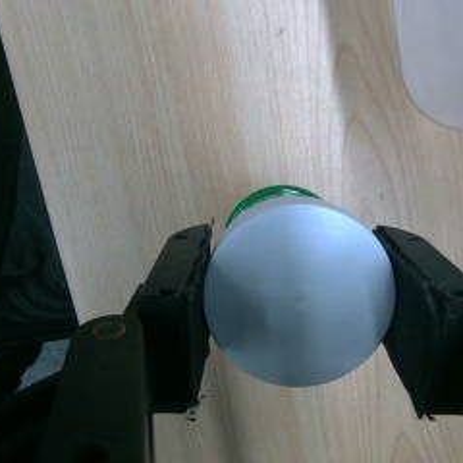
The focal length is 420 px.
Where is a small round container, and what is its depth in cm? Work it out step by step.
Position in the image: (299, 301)
Edges: (214, 251), (383, 335)
Apparent size = √((383 - 214)² + (335 - 251)²) = 189 px
Actual size ≈ 3.8 cm
Distance = focal length · actual size / apparent size = 420 · 3.8 / 189 = 8.4 cm
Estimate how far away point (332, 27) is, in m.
0.169
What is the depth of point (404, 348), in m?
0.082
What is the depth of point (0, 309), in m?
0.316
